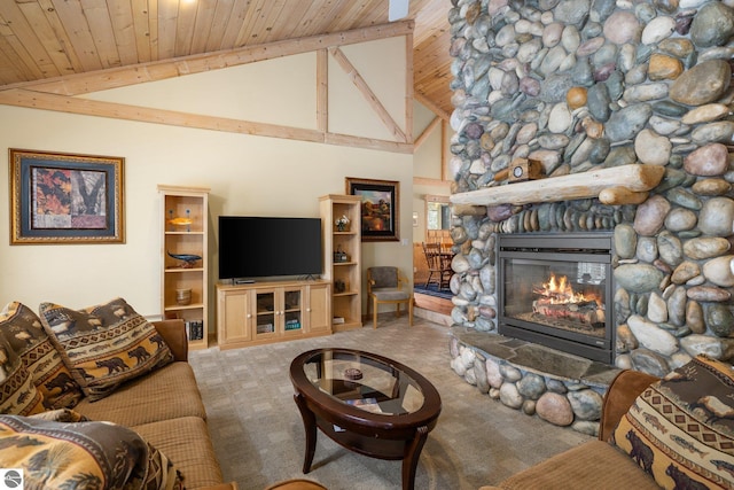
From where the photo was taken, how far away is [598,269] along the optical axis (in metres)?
2.72

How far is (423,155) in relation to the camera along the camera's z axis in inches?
351

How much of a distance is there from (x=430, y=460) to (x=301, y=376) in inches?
33.6

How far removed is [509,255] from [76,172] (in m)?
4.36

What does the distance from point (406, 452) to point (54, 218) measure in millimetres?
4156

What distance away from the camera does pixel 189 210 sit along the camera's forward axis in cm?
438

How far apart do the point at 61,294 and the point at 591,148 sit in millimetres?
5015

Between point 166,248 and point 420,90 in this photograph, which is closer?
point 166,248

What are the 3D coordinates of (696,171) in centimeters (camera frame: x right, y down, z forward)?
(186, -41, 214)

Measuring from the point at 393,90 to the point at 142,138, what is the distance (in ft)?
11.5

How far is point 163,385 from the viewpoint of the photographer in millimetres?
2025

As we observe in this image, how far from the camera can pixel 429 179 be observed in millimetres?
9000

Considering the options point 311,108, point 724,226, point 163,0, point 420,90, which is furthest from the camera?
point 420,90

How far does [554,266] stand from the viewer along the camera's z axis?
308cm

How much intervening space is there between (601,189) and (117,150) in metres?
4.54

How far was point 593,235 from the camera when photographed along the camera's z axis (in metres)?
2.67

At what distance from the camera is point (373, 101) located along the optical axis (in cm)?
556

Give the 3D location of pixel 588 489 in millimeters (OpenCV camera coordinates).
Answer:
(737, 811, 1259)

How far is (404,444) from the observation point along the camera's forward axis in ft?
5.99

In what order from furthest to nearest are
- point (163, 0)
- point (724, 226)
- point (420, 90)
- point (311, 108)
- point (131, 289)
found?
point (420, 90)
point (311, 108)
point (131, 289)
point (163, 0)
point (724, 226)

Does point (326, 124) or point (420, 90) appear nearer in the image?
point (326, 124)

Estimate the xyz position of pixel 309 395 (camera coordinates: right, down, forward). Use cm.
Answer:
(-29, 75, 189)

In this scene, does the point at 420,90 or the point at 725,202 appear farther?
the point at 420,90
